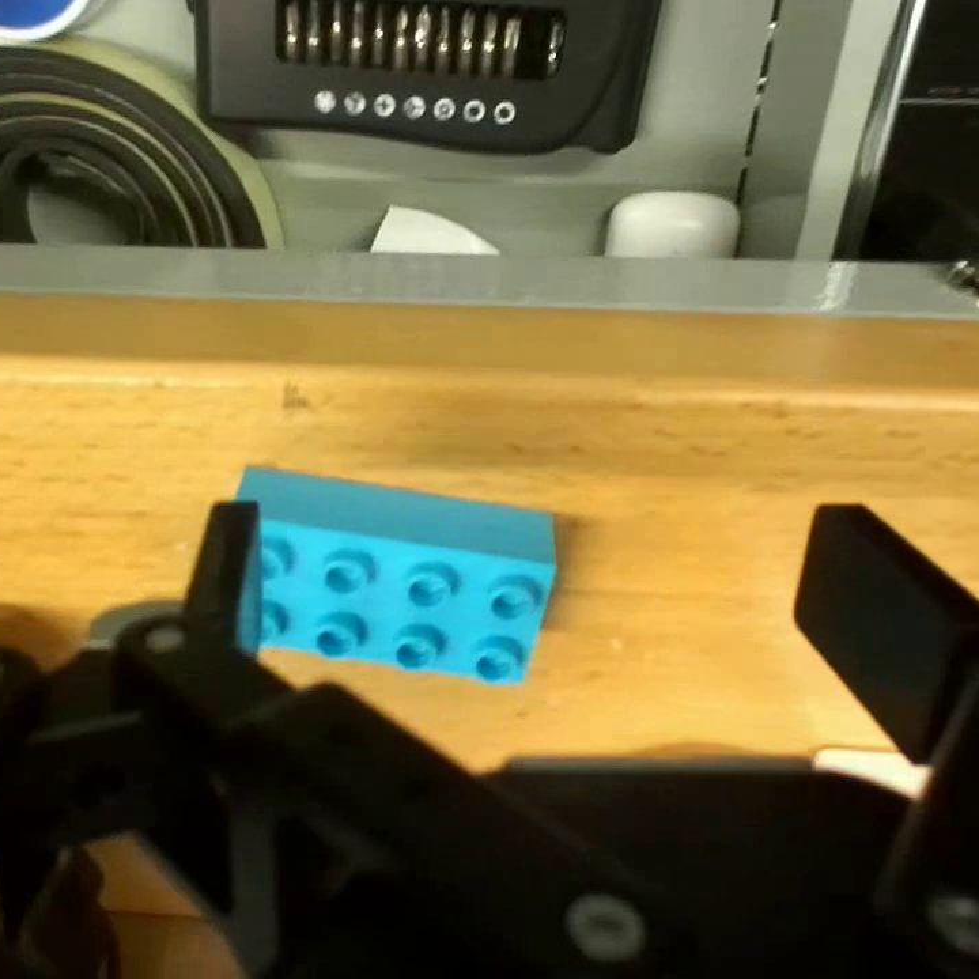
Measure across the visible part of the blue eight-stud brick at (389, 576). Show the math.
Real size: about 3.6 cm
Endpoints: (377, 663), (402, 490)
Apparent size = sqrt((402 - 377)^2 + (663 - 490)^2) = 175 px
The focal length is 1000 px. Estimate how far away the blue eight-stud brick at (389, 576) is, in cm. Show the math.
Depth = focal length * real size / apparent size = 1000 * 3.6 / 175 = 20.6 cm
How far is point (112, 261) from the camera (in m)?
0.256
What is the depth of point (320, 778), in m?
0.084
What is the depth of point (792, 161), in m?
0.297
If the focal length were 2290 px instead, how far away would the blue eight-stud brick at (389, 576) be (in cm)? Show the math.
Depth = focal length * real size / apparent size = 2290 * 3.6 / 175 = 47.1 cm
